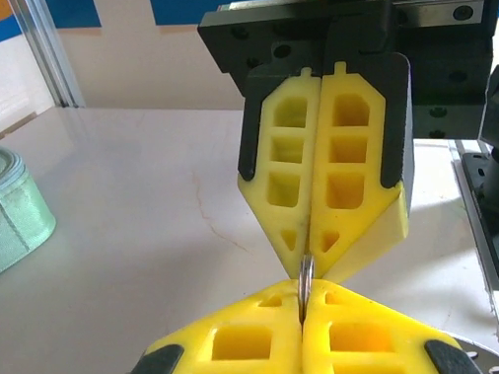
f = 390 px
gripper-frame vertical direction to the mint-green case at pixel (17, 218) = Down.
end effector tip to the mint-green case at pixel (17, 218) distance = 403 millimeters.
